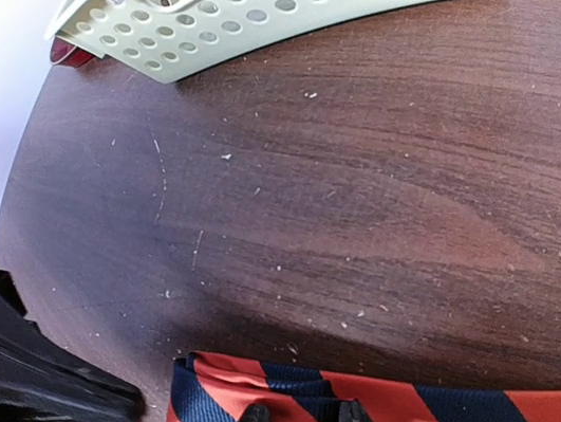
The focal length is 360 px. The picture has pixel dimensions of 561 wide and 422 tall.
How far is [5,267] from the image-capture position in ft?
1.158

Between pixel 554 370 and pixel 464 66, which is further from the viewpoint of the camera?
pixel 464 66

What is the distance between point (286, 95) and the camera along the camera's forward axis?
0.495ft

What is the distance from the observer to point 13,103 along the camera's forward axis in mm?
442

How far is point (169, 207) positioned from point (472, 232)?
0.139 meters

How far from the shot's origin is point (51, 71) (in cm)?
45.1

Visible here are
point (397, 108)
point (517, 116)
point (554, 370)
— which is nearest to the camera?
point (554, 370)

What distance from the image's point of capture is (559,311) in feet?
0.246

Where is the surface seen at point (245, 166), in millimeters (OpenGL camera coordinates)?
(-15, 19, -153)

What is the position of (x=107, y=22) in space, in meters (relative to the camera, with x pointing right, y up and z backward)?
(-0.083, 0.090, -0.142)

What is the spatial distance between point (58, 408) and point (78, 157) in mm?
239

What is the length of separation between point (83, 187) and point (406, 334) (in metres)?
0.245

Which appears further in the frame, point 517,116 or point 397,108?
point 397,108

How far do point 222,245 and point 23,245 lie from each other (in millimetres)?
301

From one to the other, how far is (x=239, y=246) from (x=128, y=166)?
113 millimetres

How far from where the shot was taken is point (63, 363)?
89 mm

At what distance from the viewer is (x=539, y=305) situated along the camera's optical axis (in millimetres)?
79

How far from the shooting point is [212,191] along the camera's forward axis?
160mm

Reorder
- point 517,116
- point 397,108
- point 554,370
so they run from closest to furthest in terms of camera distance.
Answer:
1. point 554,370
2. point 517,116
3. point 397,108

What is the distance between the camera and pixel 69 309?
0.220 meters

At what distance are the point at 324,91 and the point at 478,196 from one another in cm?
7.4

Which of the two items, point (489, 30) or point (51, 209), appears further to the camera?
point (51, 209)

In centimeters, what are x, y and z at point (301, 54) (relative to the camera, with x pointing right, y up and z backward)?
(0.9, 7.1, -15.3)
